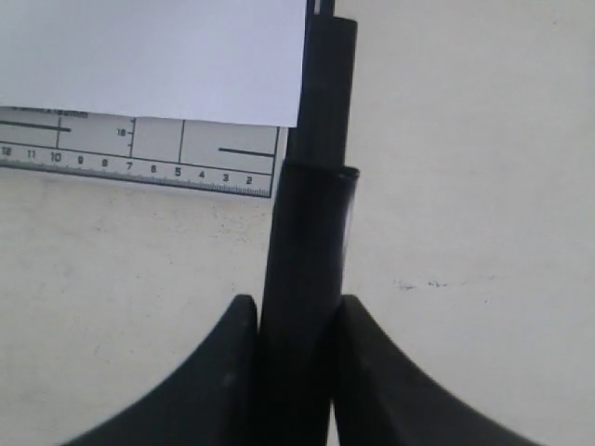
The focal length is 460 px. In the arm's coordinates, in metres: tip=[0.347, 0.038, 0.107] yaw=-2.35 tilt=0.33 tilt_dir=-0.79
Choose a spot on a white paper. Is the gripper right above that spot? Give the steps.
White paper: at (219, 60)
Where the gripper would land: (294, 325)
Offset right in the image ≈ -0.031 m
Offset up in the image ≈ 0.090 m
Image right, in the arm's axes = (cos(yaw), sin(yaw)) = (cos(-2.35), sin(-2.35)) = (-0.703, -0.711)
Image up, in the arm's axes = (-sin(yaw), cos(yaw)) = (0.711, -0.703)
Move = offset right × image right + offset up × image up = -0.031 × (-0.703, -0.711) + 0.090 × (0.711, -0.703) = (0.086, -0.041) m
New position = tip + move = (0.347, 0.038) + (0.086, -0.041) = (0.433, -0.003) m
Distance to move = √(0.086² + (-0.041)²) = 0.095 m
Lined up (within 0.02 m)? 0.095 ≥ 0.02, so no
